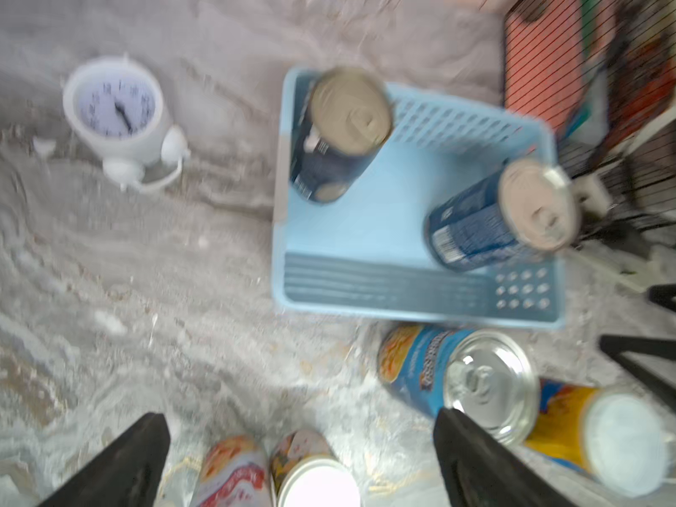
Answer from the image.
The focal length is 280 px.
Exceeds 0.1m in width: the dark blue can @ (512, 217)?
Answer:
Nope
Quick one: depth of the light blue basket? [m]
Answer:
0.328
Could you tell me the width of the white alarm clock? [m]
Answer:
0.081
